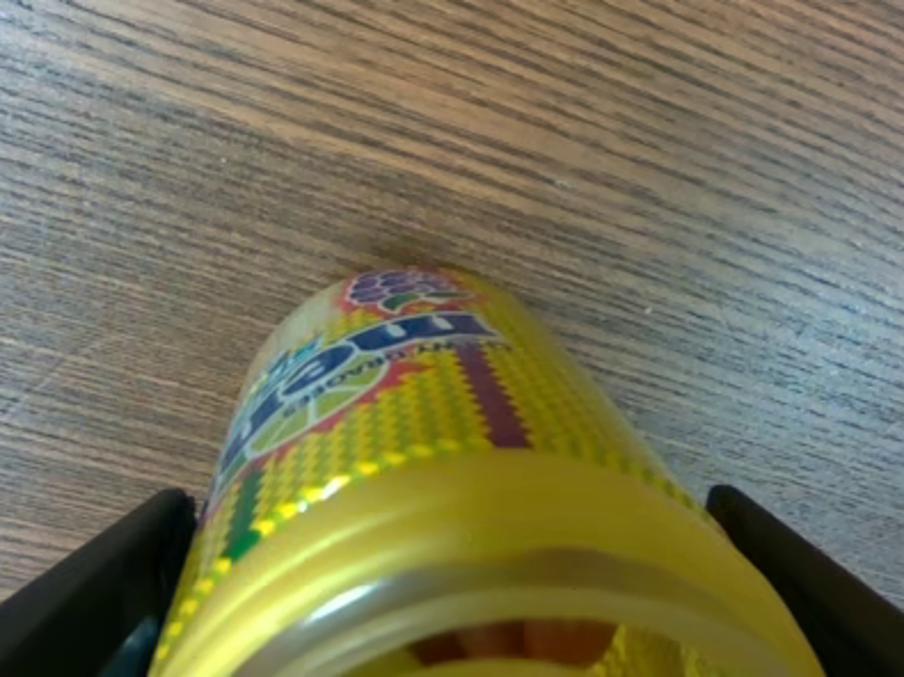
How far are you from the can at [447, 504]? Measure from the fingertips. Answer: Approximately 1.5 inches
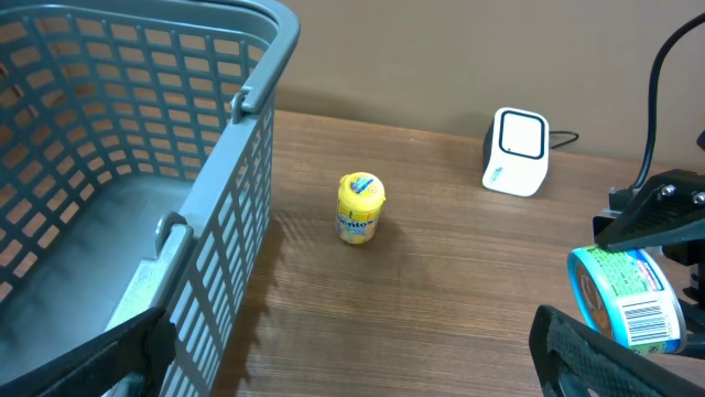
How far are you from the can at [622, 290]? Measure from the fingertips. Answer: Approximately 7.9 inches
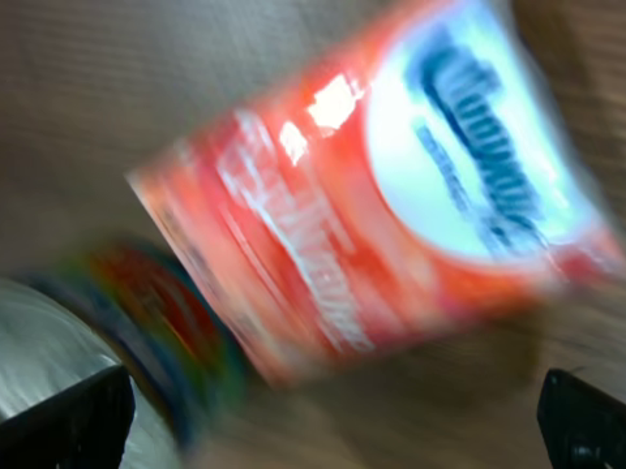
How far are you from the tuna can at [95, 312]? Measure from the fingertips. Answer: Approximately 2.2 inches
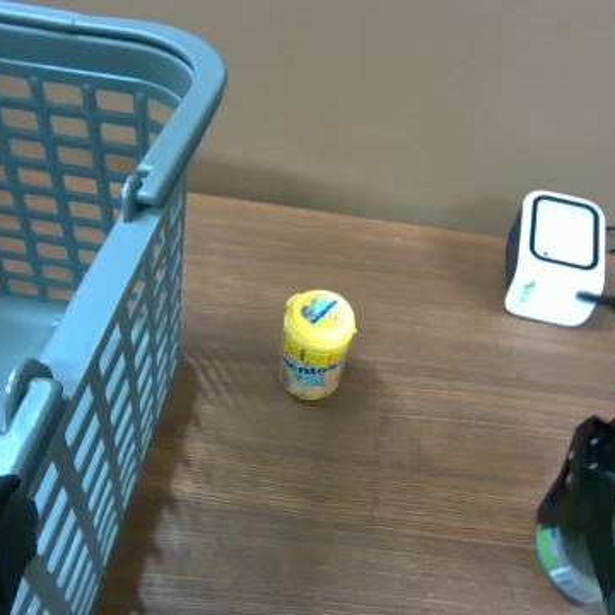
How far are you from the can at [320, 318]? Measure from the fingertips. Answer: Approximately 13.5 inches
